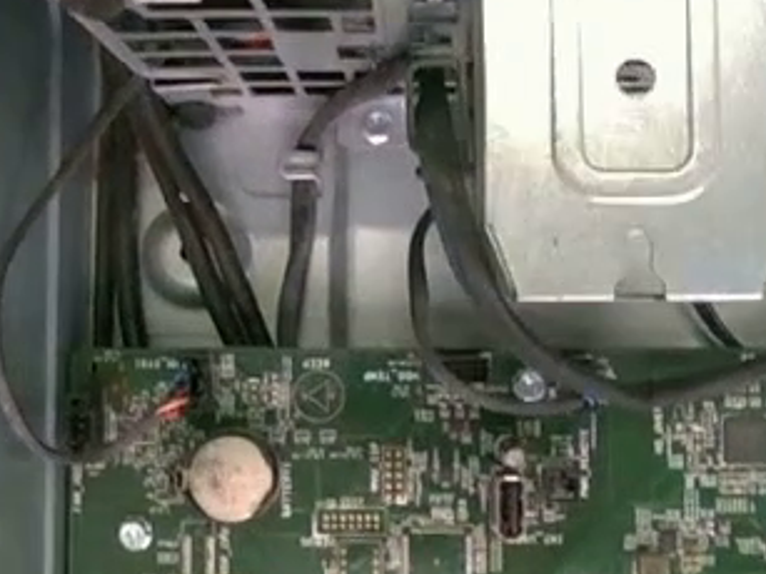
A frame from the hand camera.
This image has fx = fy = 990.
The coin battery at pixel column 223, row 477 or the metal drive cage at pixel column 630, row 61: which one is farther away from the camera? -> the coin battery
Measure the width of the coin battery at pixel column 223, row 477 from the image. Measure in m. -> 0.022 m
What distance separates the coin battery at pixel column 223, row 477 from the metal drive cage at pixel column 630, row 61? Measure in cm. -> 13.4 cm
